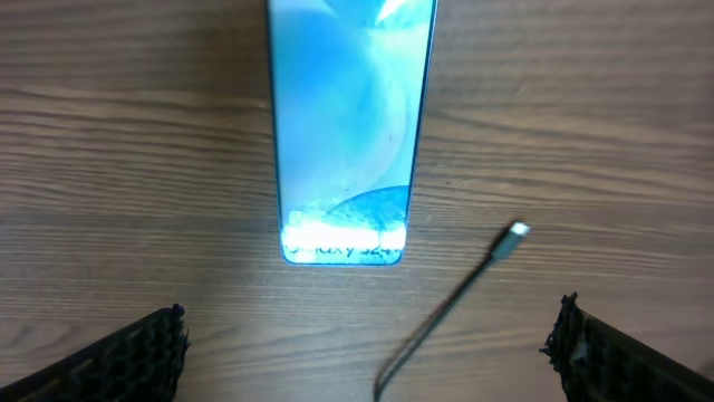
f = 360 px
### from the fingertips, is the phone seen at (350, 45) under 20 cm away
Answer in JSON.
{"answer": true}

